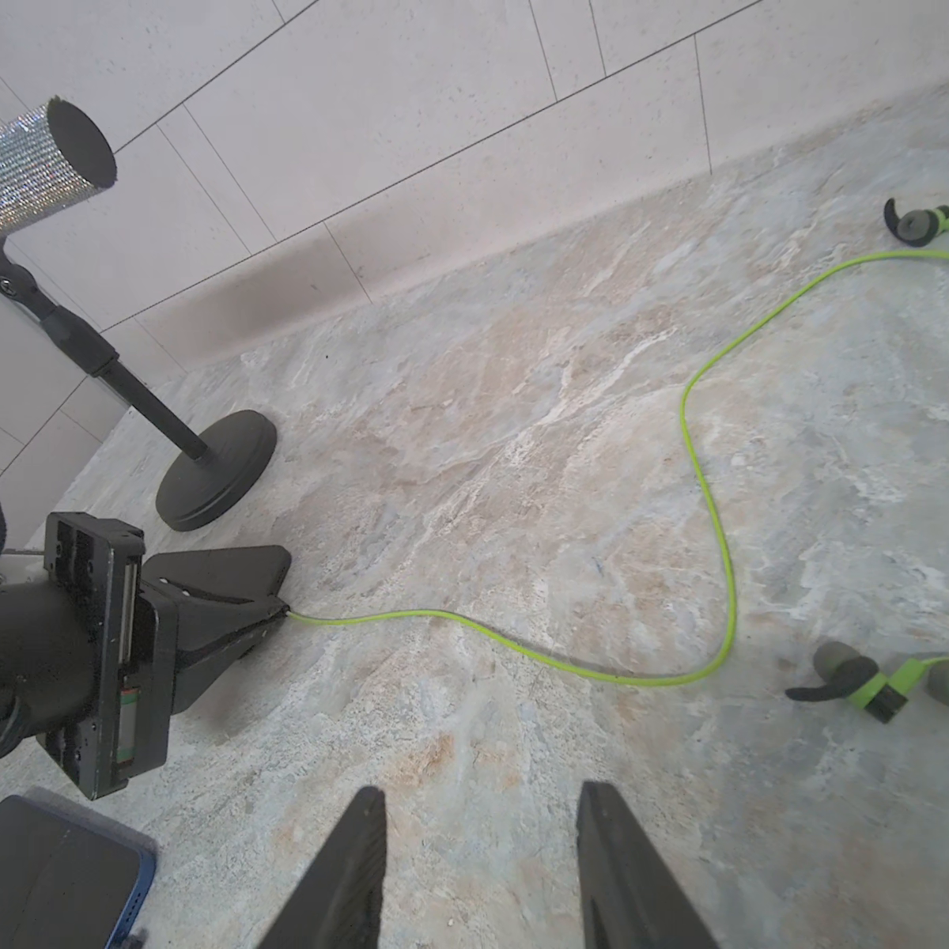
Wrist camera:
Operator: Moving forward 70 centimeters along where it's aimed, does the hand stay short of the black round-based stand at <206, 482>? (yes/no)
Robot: No
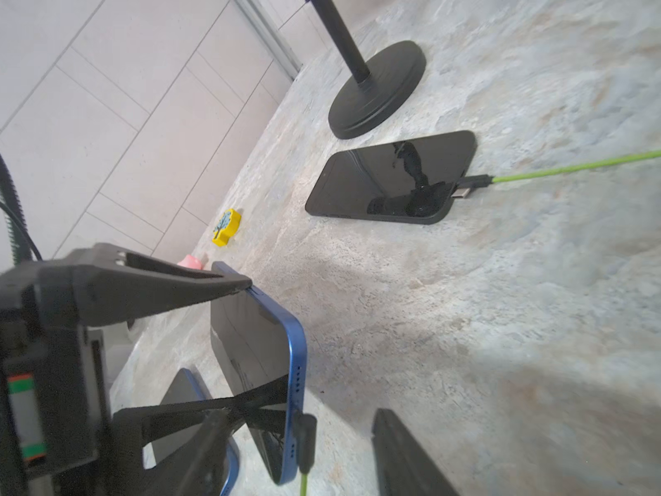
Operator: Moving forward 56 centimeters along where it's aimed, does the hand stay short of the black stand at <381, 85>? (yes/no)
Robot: No
